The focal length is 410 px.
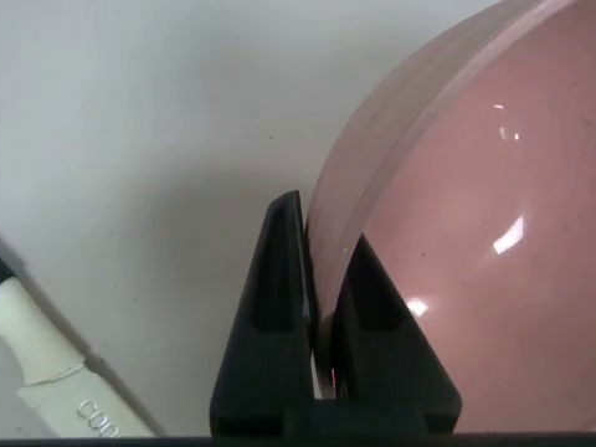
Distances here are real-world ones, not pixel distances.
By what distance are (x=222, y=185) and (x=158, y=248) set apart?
4.5 centimetres

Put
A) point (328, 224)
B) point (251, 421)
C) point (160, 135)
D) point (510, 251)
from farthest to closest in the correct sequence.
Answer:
point (160, 135)
point (510, 251)
point (328, 224)
point (251, 421)

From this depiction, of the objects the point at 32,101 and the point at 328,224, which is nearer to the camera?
the point at 328,224

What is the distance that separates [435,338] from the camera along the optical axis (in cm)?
15.2

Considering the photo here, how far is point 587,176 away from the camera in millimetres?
140

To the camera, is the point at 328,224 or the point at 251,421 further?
the point at 328,224

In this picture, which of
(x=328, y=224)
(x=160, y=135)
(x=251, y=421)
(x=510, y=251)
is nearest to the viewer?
(x=251, y=421)

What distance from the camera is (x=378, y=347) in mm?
72

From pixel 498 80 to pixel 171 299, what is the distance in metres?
0.162

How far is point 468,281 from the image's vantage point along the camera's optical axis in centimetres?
15.7

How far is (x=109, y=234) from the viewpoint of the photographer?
18.8cm

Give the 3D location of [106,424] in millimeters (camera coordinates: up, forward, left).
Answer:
(-88, 172, 83)

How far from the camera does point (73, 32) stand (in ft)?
0.617

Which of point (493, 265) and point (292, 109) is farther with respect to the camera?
point (292, 109)

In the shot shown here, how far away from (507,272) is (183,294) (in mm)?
142

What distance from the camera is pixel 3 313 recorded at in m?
0.160

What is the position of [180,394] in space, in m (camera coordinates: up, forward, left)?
(-0.083, 0.195, 0.057)

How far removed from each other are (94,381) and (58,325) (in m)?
0.030

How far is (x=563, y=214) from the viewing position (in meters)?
0.148

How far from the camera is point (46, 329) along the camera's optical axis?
0.167 metres

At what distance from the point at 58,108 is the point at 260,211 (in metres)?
0.107

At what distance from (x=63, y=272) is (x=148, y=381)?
6.4cm

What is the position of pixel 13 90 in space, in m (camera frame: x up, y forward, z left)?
(0.060, 0.178, 0.128)
